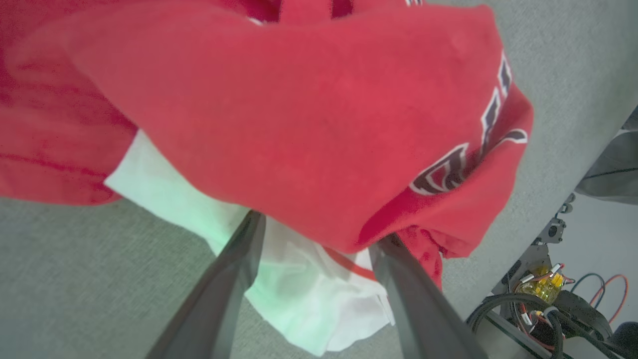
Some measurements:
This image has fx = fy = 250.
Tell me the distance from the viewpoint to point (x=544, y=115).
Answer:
16.5 centimetres
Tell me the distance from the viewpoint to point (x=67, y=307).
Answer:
11.3 centimetres
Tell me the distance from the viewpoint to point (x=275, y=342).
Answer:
14.2 centimetres
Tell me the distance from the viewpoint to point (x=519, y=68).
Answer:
15.1 centimetres
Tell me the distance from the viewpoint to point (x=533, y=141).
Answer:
16.7 centimetres
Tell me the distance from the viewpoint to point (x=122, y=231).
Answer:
11.2 centimetres
